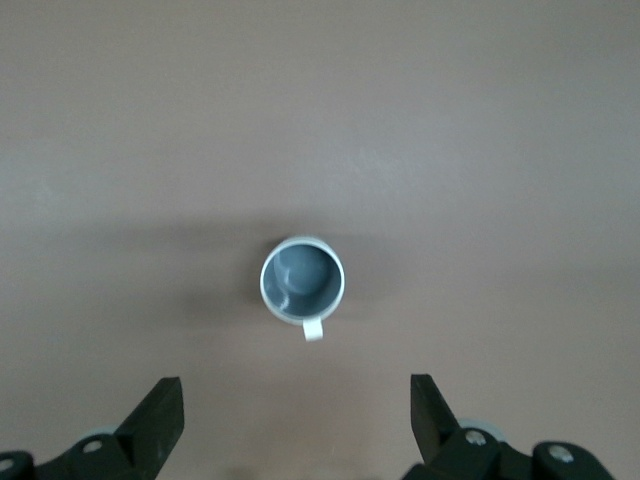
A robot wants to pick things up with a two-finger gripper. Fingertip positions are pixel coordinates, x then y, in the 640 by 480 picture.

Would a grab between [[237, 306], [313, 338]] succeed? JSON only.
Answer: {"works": false, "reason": "slips"}

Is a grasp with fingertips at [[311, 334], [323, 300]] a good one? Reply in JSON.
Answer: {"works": false, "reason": "finger_hits_object"}

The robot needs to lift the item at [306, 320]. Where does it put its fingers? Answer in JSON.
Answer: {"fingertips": [[253, 283], [329, 316]]}

